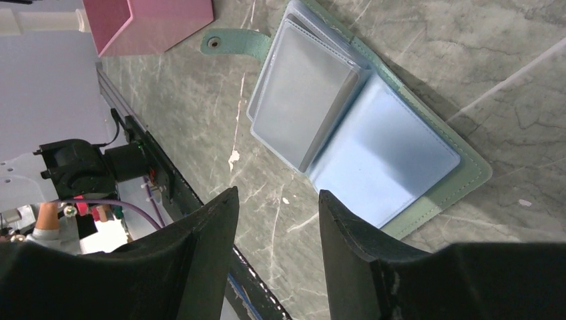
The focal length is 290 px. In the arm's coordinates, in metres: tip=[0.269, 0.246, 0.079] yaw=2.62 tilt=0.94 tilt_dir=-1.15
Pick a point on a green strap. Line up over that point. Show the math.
Green strap: pixel (230, 41)
Going straight down, the gripper lands at: (342, 167)
Gap right in the picture ~ -0.096 m
Gap up in the picture ~ 0.074 m
Picture right, in the arm's axes = (cos(yaw), sin(yaw)) = (cos(2.62), sin(2.62)) = (-0.867, 0.498)
Picture up, in the arm's axes = (-sin(yaw), cos(yaw)) = (-0.498, -0.867)
Move = gap right * picture right + gap up * picture up = -0.096 * (-0.867, 0.498) + 0.074 * (-0.498, -0.867) = (0.046, -0.112) m
New position = tip + move = (0.269, 0.246) + (0.046, -0.112) = (0.315, 0.134) m
Distance to move = sqrt(0.046**2 + (-0.112)**2) = 0.121 m
Already lined up (within 0.02 m)? 0.121 >= 0.02, so no
